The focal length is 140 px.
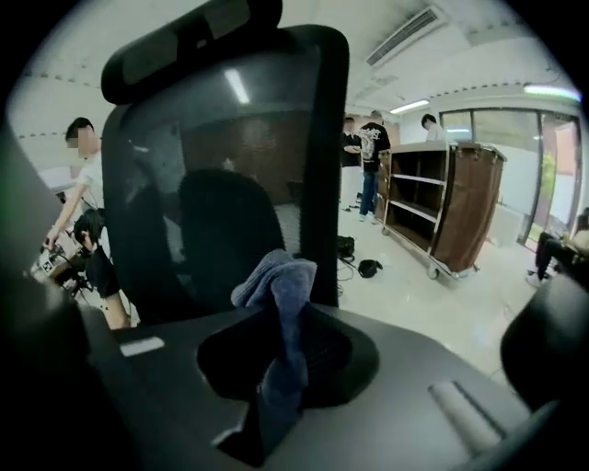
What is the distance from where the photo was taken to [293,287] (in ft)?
0.32

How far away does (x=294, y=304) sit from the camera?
95mm

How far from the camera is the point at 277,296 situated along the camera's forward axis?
0.313ft

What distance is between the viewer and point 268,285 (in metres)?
0.10

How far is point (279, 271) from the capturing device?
0.10 m

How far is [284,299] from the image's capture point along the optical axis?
0.10 meters

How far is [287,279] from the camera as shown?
0.321ft

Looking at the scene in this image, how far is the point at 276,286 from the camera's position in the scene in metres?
0.10

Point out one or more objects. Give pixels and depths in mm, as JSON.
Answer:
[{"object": "cloth", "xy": [281, 280], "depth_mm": 98}]
